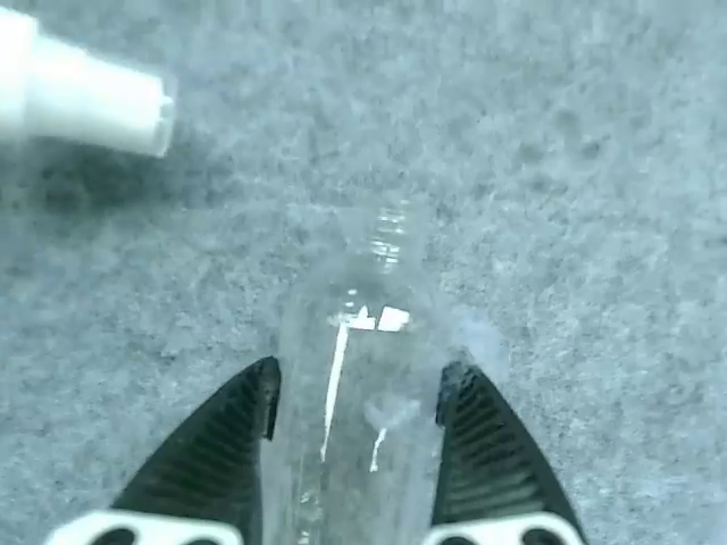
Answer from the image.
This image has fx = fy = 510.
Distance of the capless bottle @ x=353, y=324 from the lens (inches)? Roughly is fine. Depth: 5 in.
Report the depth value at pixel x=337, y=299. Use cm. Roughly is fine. Pixel x=337, y=299 sits about 13 cm away.
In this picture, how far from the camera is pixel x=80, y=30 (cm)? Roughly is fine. 12 cm.
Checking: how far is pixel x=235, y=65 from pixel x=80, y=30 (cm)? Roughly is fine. Around 4 cm.
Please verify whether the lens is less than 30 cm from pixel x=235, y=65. yep
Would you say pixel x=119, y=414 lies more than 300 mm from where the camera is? nope
